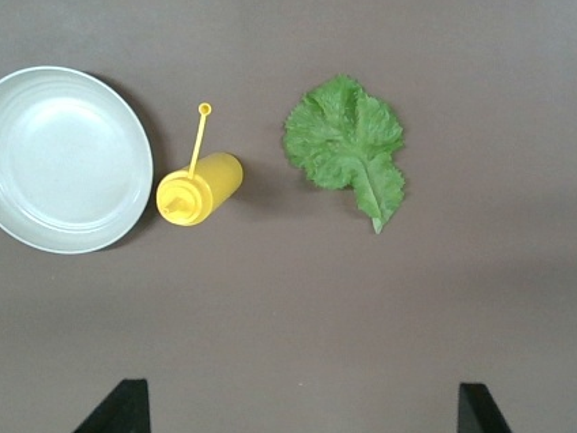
Q1. From where this photo was taken, how far away is the yellow plastic squeeze bottle?
1. 1271mm
2. 2187mm
3. 738mm
4. 429mm
A1. 4.

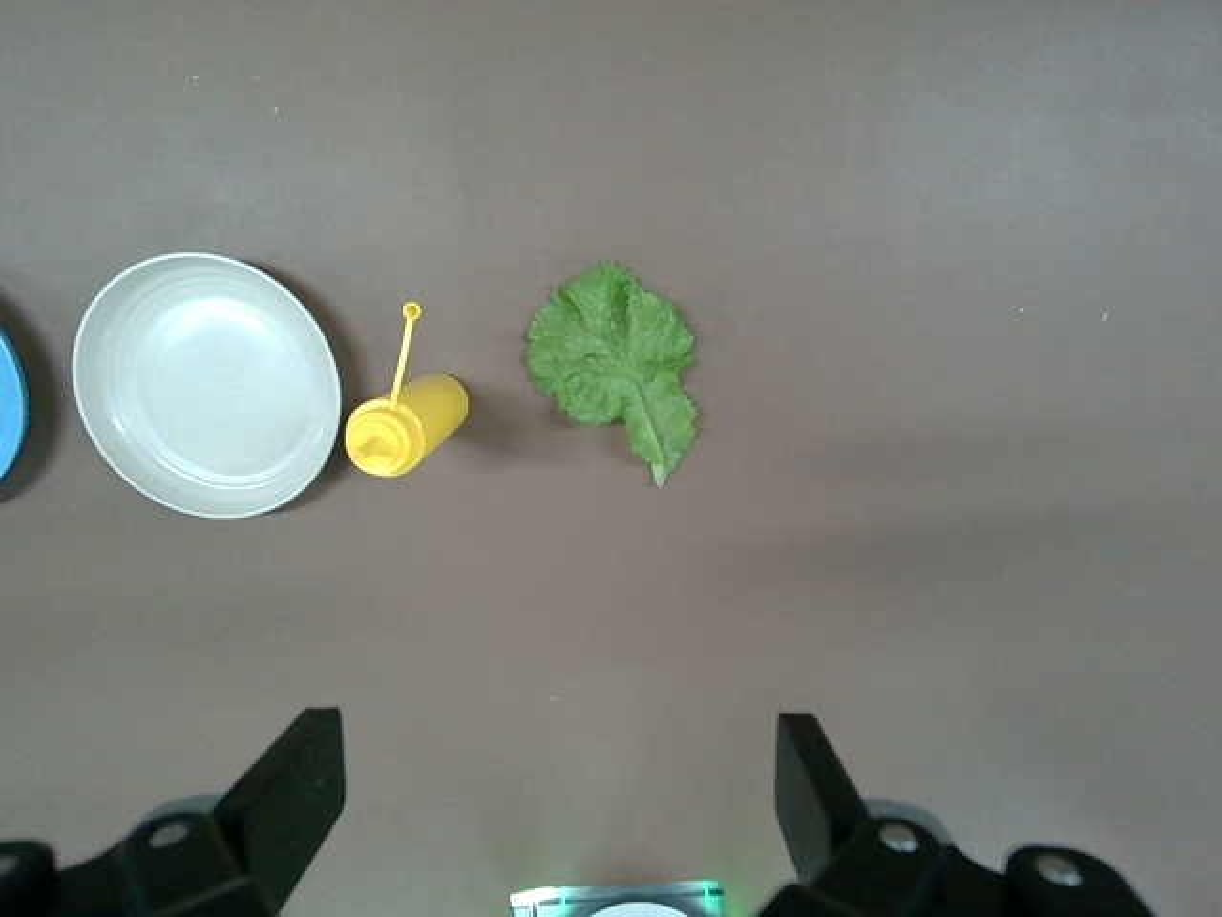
Q2. From where this photo was taken, how far away is the lettuce leaf?
1. 551mm
2. 188mm
3. 322mm
4. 109mm
A2. 1.

